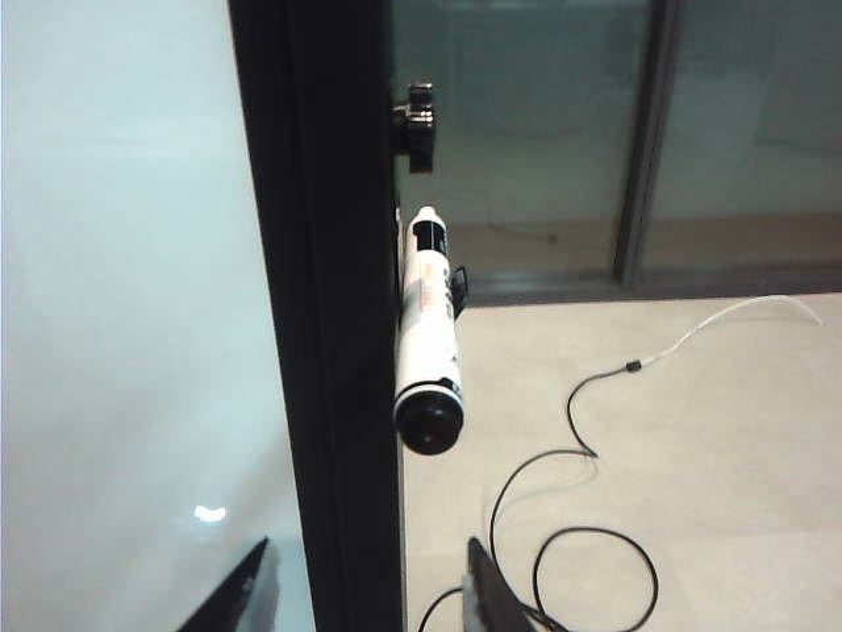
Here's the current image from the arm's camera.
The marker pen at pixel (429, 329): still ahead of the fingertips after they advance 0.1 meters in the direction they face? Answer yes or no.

no

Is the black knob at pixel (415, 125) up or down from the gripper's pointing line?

up

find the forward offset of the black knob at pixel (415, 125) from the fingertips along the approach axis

roughly 8.6 centimeters

